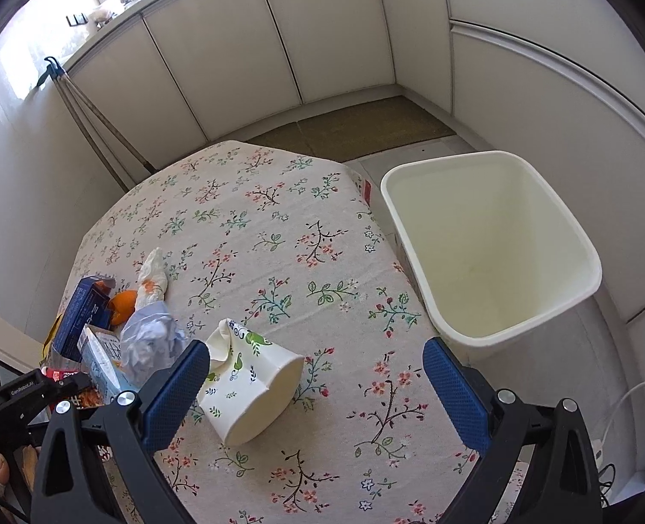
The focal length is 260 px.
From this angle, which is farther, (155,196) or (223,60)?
(223,60)

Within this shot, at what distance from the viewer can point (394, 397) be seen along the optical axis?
0.166 metres

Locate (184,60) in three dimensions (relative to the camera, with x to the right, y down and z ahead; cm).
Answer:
(-47.2, -70.5, 61.6)

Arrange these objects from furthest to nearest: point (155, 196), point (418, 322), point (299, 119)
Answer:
point (299, 119), point (155, 196), point (418, 322)

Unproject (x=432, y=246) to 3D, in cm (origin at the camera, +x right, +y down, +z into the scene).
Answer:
(17.4, -2.5, 39.3)

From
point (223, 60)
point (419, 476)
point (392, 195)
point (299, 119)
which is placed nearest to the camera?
point (419, 476)

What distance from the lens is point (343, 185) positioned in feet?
0.999

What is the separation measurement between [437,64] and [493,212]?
0.578 metres

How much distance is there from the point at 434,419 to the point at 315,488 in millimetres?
99

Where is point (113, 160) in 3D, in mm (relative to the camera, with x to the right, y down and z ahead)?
(-872, -436, 788)

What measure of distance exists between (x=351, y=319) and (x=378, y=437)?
96 mm

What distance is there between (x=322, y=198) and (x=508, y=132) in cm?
53.0

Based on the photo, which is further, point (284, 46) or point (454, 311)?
point (284, 46)

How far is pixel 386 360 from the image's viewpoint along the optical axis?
7.21 inches

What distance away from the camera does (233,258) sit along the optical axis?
0.275 metres

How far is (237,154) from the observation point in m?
0.414

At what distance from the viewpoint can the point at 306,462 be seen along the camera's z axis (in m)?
0.151

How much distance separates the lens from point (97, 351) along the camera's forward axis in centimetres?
16.0

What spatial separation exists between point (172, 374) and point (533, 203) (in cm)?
40.2

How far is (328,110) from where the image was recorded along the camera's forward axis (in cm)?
96.0

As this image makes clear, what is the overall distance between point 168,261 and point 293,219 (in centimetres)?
17.5

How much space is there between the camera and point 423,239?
380 millimetres

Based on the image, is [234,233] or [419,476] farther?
[234,233]
